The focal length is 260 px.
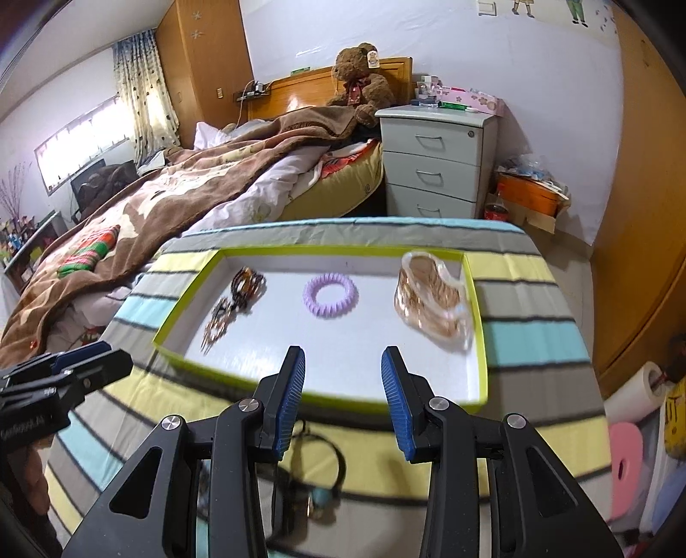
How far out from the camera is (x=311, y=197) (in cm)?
81.3

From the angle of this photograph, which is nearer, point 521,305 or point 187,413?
point 187,413

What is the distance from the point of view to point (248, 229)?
38.7 centimetres

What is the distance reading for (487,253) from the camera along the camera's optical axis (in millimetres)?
276

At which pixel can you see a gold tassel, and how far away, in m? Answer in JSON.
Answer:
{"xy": [234, 301], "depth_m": 0.260}

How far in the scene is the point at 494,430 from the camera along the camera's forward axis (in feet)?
0.216

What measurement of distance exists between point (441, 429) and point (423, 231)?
0.288 meters

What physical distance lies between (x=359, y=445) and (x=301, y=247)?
19.7 cm

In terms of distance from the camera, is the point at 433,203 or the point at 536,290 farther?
the point at 433,203

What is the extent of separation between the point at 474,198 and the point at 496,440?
936 mm

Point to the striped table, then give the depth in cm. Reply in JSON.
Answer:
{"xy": [536, 344], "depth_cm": 18.1}

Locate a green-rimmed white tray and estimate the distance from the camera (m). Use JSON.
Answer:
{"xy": [478, 344], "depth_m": 0.167}

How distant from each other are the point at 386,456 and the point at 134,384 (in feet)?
0.832

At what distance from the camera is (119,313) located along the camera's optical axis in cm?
29.0

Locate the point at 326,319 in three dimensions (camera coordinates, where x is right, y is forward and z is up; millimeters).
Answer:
(-13, 237, -28)

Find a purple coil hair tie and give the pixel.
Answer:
(330, 295)

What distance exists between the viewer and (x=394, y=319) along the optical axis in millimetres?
227

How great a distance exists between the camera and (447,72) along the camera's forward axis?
865mm

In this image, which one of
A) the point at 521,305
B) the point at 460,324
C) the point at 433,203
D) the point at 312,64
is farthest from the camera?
the point at 312,64

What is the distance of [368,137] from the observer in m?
0.977

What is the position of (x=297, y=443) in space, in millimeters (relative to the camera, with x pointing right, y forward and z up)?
(-30, 160, -108)

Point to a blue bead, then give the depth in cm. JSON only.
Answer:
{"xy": [321, 495], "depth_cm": 12.6}
